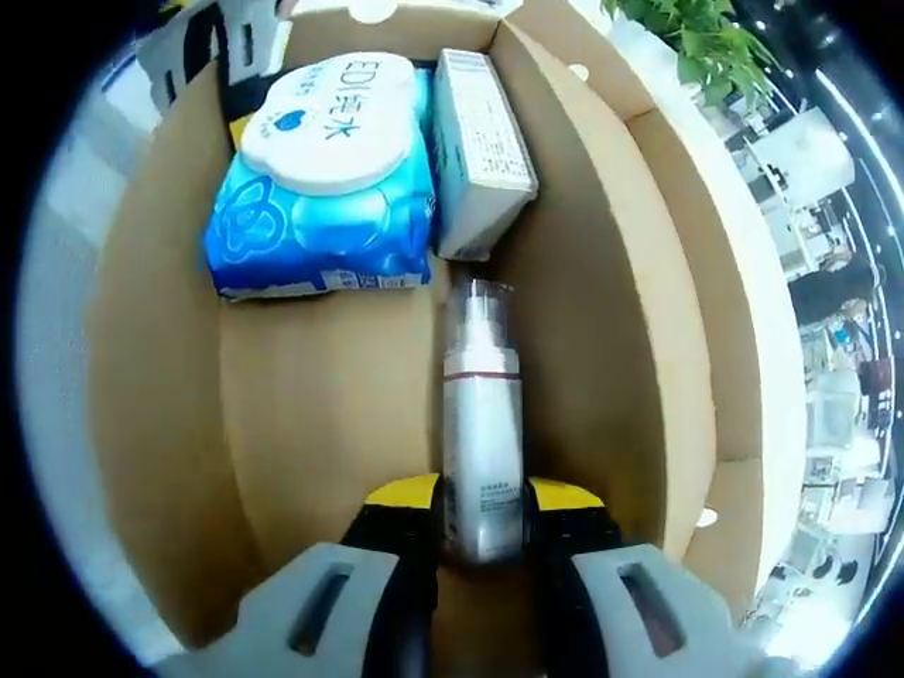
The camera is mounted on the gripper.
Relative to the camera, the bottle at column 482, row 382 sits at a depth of 4.1 in.
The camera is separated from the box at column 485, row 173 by 3.5 in.
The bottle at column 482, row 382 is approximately 1.1 in in width.
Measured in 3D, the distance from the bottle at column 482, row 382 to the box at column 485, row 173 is 2.9 in.
